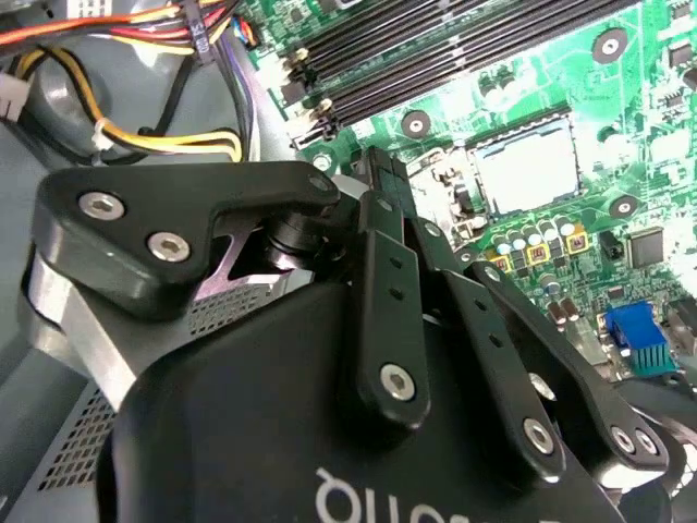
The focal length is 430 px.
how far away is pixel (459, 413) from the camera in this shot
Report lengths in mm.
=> 79
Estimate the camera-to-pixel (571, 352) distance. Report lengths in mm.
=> 112
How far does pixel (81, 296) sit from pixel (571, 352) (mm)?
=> 112
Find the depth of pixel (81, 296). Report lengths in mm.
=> 70
